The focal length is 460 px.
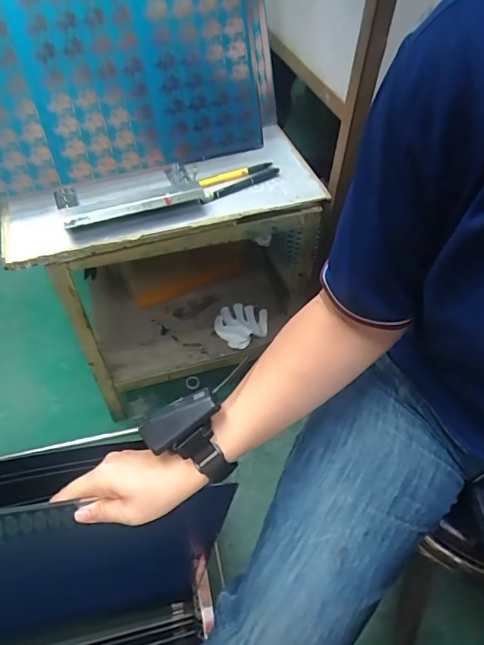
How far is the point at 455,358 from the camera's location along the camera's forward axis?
0.33 meters

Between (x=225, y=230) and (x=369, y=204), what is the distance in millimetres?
385

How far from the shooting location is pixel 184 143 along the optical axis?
708mm

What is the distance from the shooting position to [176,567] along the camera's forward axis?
643mm

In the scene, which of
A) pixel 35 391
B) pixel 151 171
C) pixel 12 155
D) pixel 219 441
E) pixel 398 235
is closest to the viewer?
pixel 398 235

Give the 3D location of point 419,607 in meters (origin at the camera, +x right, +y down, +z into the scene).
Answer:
(0.303, 0.488, 0.783)

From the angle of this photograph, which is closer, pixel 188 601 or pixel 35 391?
pixel 188 601

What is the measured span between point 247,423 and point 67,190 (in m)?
0.44

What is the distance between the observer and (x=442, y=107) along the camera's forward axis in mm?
229

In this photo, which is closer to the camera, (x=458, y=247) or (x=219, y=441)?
(x=458, y=247)

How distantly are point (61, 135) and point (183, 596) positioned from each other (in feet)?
2.15

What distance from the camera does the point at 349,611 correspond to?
394mm

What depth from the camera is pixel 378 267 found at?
31.9cm

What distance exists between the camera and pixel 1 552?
0.56 m

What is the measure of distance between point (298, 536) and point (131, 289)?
0.67m

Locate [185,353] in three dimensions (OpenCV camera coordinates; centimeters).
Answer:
(-11.4, 6.3, 92.6)

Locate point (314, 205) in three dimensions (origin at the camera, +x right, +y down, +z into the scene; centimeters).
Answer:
(10.8, -17.5, 68.4)

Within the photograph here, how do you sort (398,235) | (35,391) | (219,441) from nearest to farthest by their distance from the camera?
(398,235) → (219,441) → (35,391)

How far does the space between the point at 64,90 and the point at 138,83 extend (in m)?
0.10

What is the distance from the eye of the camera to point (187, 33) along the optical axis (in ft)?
2.16

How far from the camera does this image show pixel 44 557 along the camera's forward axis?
1.966 feet

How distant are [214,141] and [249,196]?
4.01 inches

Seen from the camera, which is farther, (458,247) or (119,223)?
(119,223)
